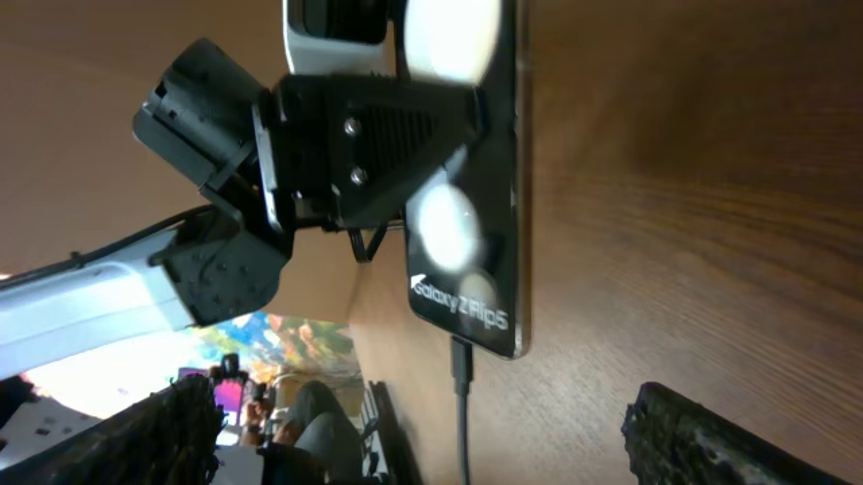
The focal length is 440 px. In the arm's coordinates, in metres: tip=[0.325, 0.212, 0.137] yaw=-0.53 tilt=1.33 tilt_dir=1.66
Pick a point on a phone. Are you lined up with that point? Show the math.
Phone: pixel (468, 208)
Going straight down, the gripper lands at: (839, 429)
Offset right in the image ≈ -0.030 m
Offset up in the image ≈ 0.074 m
Image right, in the arm's axes = (cos(yaw), sin(yaw)) = (cos(-0.53), sin(-0.53)) = (0.863, -0.506)
Image up, in the arm's axes = (-sin(yaw), cos(yaw)) = (0.506, 0.863)
Move = offset right × image right + offset up × image up = -0.030 × (0.863, -0.506) + 0.074 × (0.506, 0.863) = (0.012, 0.079) m
New position = tip + move = (0.325, 0.212) + (0.012, 0.079) = (0.337, 0.291) m
Distance to move = √(0.012² + 0.079²) = 0.080 m
Lined up (within 0.02 m)? 0.080 ≥ 0.02, so no
